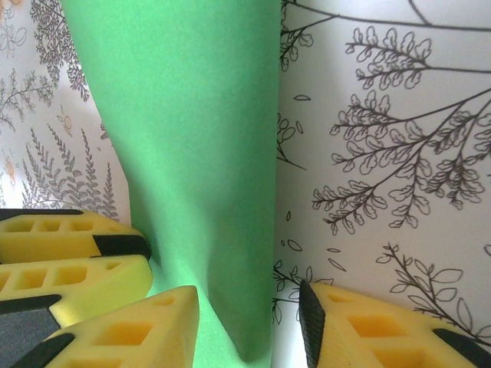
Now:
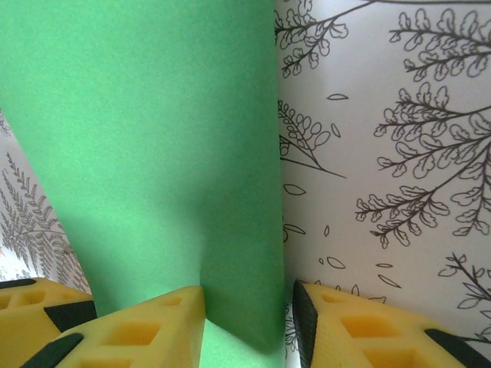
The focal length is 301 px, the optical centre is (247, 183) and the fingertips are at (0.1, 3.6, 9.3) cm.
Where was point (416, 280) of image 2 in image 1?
[358, 265]
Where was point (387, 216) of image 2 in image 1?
[337, 206]
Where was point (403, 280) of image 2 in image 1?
[348, 264]
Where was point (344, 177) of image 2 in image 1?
[304, 169]
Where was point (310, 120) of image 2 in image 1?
[279, 117]
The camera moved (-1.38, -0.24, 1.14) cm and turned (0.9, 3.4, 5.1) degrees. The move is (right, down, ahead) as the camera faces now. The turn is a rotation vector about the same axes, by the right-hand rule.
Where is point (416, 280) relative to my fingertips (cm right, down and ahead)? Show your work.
Match in image 1: (358, 265)
Lens distortion: small
With the camera's turn undone = (358, 265) rotated by (-0.9, -3.4, -5.1) degrees = (345, 259)
Parallax in x = 345 - 416 = -71 px
Pixels from centre = 345 - 247 = 98 px
Depth = (focal length * move right - pixels from centre * move ahead) / parallax = (301 * (-1.38) - 98 * 1.14) / (-71) = (-415.38 - 111.72) / (-71) = -527.1 / (-71) = 7.4 cm
Right of the camera = (x - centre x) * depth / focal length = (416 - 247) * 7.4 / 301 = 4.2 cm
Down from the camera = (y - centre y) * depth / focal length = (280 - 183) * 7.4 / 301 = 2.4 cm
Offset = (right, down, depth) - fingertips = (4.2, 2.4, 7.4) - (0.1, 3.6, 9.3) = (4.1, -1.2, -1.9) cm
Is that point where the fingertips would close? maybe
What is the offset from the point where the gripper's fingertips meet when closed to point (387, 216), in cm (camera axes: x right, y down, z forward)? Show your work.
Match in image 1: (337, 206)
Lens distortion: small
With the camera's turn undone = (337, 206) rotated by (-0.9, -3.4, -5.1) degrees = (320, 203)
Parallax in x = 320 - 387 = -67 px
Pixels from centre = 320 - 247 = 73 px
Depth = (focal length * move right - pixels from centre * move ahead) / parallax = (301 * (-1.38) - 73 * 1.14) / (-67) = (-415.38 - 83.22) / (-67) = -498.6 / (-67) = 7.4 cm
Right of the camera = (x - centre x) * depth / focal length = (387 - 247) * 7.4 / 301 = 3.4 cm
Down from the camera = (y - centre y) * depth / focal length = (216 - 183) * 7.4 / 301 = 0.8 cm
Offset = (right, down, depth) - fingertips = (3.4, 0.8, 7.4) - (0.1, 3.6, 9.3) = (3.3, -2.8, -1.9) cm
Is that point where the fingertips would close? no
